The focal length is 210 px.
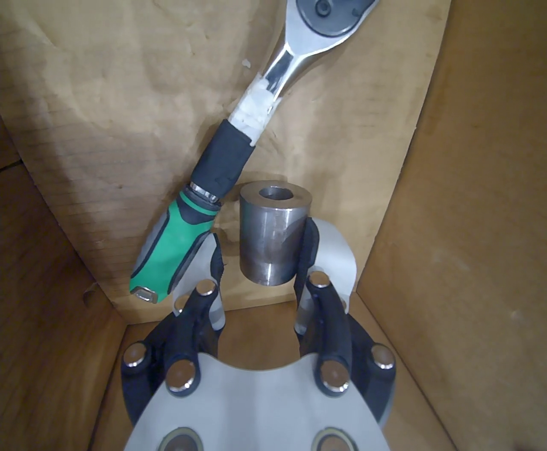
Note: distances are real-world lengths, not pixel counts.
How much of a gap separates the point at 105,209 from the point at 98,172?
22mm

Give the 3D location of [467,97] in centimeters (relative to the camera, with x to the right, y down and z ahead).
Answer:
(9.8, -6.3, 9.0)

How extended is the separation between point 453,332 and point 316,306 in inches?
3.69

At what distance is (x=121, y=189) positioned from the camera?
110 mm

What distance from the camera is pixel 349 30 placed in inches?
2.86

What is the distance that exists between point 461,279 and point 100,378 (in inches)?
9.11

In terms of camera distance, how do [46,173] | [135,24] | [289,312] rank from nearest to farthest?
[135,24], [46,173], [289,312]

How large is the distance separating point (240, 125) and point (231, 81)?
2.1 centimetres

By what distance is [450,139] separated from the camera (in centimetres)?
10.2

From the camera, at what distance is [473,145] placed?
0.09m

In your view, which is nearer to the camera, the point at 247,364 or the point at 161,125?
the point at 161,125

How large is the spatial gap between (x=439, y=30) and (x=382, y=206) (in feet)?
0.35

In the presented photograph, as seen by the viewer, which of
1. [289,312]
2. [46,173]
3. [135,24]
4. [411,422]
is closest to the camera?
[135,24]

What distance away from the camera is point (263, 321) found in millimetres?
182

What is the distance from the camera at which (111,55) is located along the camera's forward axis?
7.7cm

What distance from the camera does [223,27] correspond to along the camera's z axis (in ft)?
0.26

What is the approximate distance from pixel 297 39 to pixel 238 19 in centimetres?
2.7

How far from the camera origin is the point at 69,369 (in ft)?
0.36

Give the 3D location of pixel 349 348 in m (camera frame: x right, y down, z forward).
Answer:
(0.025, 0.038, 0.063)

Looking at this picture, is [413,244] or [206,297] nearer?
[206,297]

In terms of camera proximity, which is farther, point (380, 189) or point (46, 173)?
point (380, 189)

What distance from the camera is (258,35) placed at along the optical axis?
8.3cm

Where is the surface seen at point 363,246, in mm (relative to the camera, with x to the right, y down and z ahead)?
(81, 18, 174)
